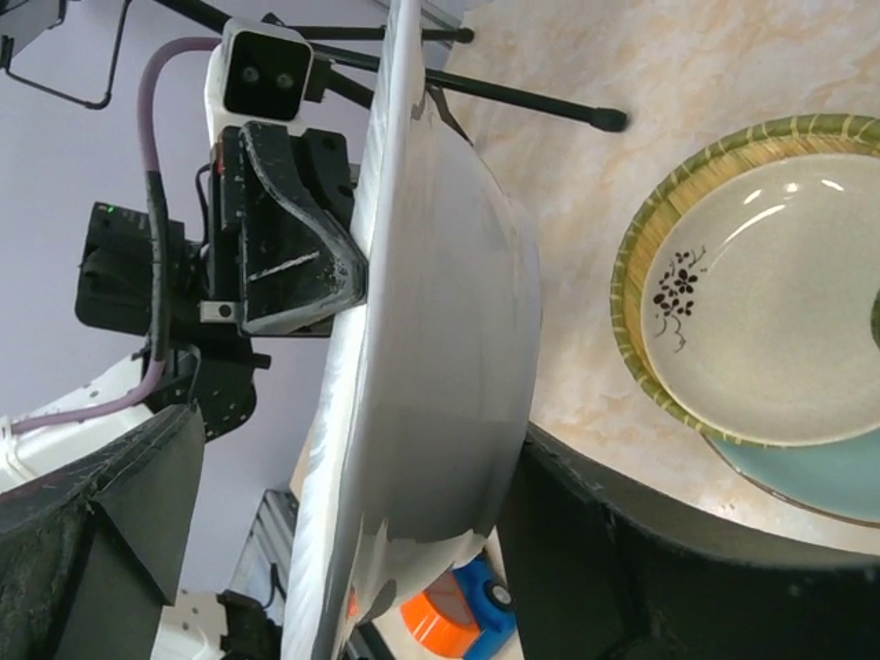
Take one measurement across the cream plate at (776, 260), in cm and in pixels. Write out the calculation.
Actual size ≈ 15.1 cm
Edges: (778, 444), (795, 157)
Size in the image = √((795 − 778)² + (444 − 157)²) = 288 px
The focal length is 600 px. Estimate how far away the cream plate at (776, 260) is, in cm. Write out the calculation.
Depth = focal length × actual size ÷ size in the image = 600 × 15.1 ÷ 288 = 31.5 cm
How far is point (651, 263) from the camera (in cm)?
37.7
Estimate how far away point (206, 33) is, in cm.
72.6
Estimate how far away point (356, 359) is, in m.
0.086
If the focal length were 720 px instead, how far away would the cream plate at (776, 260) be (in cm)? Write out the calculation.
Depth = focal length × actual size ÷ size in the image = 720 × 15.1 ÷ 288 = 37.8 cm
